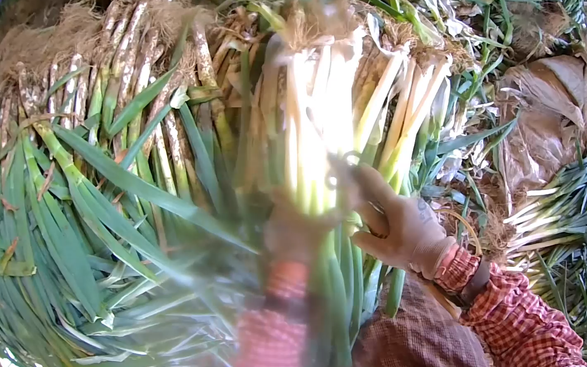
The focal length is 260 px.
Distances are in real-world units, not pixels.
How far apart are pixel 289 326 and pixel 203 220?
0.26 m

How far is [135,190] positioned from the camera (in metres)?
0.37

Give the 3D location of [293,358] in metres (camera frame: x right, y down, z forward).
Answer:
(-0.008, 0.218, 0.266)

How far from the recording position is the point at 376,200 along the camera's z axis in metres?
0.30

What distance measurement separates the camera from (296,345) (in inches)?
10.90

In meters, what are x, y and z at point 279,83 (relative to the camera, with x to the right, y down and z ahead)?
(-0.034, -0.205, 0.499)

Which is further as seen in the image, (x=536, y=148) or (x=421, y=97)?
(x=536, y=148)

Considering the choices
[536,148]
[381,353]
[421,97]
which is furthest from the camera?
[536,148]

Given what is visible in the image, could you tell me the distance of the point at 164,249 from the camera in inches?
19.74

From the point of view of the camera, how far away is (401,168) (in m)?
0.45

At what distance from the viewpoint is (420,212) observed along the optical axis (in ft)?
0.88

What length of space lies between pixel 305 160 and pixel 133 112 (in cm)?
34.1

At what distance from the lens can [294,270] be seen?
0.33 meters

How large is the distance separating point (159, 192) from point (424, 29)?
66.6 cm

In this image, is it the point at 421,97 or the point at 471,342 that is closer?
the point at 471,342

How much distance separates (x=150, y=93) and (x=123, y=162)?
5.32 inches

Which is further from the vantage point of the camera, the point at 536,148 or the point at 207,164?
the point at 536,148

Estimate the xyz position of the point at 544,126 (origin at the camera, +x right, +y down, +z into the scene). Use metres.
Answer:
(1.010, -0.276, 0.642)

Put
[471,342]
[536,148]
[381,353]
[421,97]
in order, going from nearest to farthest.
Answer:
[471,342]
[381,353]
[421,97]
[536,148]

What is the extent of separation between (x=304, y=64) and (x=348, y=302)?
425 mm

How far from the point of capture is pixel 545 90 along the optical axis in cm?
56.9

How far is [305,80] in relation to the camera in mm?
410

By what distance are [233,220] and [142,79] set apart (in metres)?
0.35
